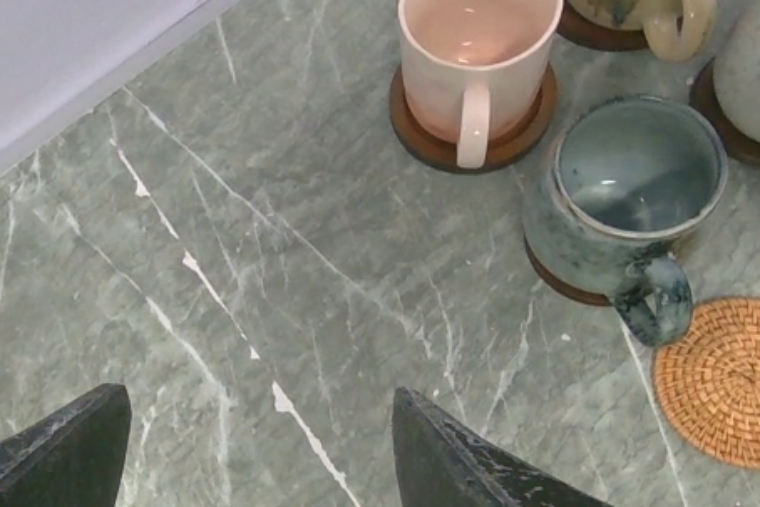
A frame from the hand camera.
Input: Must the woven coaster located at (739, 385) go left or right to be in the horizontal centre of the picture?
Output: Left
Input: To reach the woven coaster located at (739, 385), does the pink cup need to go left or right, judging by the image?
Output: Right
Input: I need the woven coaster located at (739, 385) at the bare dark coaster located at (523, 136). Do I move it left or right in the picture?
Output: Left
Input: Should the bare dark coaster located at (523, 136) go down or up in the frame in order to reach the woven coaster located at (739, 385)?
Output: Down
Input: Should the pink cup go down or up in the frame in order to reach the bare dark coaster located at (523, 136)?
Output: Down
